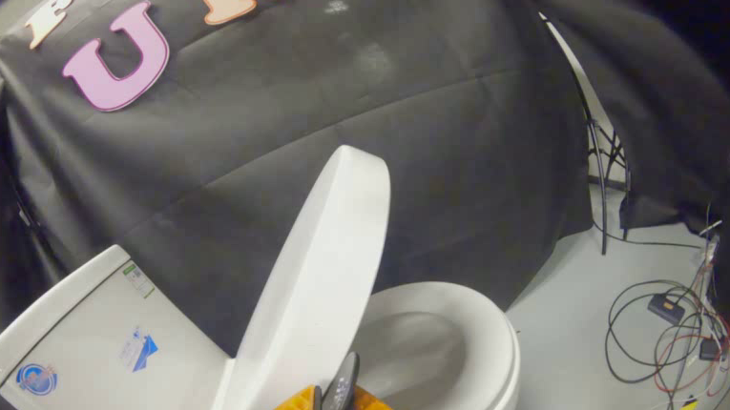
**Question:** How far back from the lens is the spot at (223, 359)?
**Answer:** 45.5 centimetres

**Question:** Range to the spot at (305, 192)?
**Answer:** 66.0 centimetres

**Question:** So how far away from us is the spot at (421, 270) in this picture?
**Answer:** 73.3 centimetres

